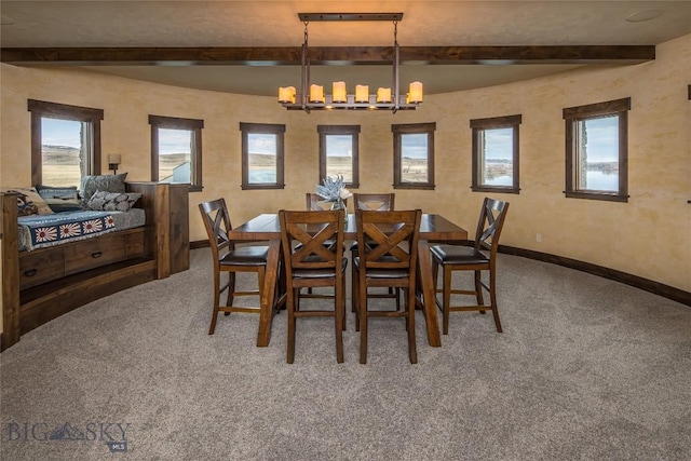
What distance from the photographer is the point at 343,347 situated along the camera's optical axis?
291cm

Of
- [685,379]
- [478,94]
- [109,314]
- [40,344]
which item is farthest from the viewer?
[478,94]

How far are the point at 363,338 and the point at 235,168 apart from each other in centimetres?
526

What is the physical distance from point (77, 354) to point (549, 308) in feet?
12.7

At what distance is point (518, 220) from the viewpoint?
619cm

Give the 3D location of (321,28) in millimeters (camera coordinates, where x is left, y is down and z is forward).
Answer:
(233, -1932, 3855)

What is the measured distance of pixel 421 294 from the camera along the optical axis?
11.0 ft

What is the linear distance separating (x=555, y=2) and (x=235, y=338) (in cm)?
369

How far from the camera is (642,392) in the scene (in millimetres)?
2283

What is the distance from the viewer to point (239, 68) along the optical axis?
533cm

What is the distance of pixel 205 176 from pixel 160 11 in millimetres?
3584

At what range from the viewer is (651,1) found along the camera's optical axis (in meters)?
3.20

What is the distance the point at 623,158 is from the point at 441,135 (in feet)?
9.53

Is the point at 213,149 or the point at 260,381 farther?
the point at 213,149

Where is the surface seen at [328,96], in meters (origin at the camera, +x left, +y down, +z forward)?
(0.16, -1.28, 3.85)

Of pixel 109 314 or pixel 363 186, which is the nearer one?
pixel 109 314

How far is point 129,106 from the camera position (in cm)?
594

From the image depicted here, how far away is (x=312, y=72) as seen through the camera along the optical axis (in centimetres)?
554

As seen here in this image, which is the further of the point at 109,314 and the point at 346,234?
the point at 109,314

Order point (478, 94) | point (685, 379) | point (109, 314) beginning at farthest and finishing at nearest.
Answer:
1. point (478, 94)
2. point (109, 314)
3. point (685, 379)

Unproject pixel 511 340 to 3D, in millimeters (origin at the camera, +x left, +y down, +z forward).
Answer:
(-1237, 822, 3006)

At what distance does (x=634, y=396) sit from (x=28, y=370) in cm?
361

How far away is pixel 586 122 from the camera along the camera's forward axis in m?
5.28
